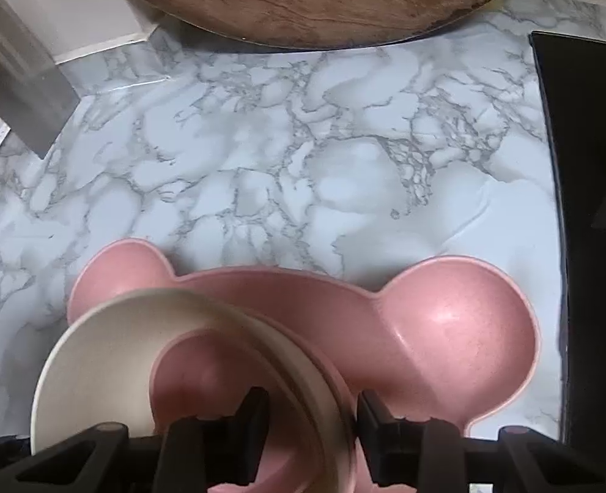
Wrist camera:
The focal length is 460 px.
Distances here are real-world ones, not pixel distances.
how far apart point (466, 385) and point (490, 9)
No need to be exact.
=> 38 centimeters
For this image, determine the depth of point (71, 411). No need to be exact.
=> 13 centimeters
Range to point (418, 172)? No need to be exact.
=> 30 centimeters
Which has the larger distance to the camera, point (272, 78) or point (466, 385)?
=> point (272, 78)
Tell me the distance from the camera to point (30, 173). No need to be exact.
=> 43 centimeters
